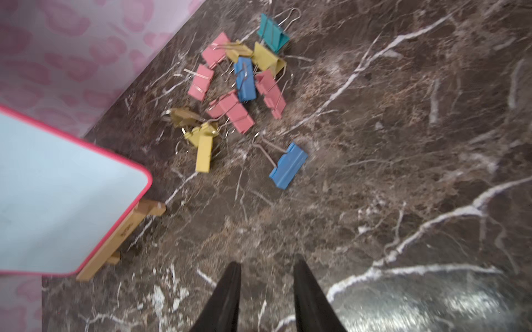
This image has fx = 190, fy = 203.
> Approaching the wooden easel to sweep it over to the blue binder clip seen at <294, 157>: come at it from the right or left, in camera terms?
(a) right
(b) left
b
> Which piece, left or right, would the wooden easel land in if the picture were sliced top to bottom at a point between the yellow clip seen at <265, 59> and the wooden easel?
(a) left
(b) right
a
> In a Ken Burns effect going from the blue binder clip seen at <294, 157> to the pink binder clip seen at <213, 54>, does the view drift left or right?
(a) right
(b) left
b
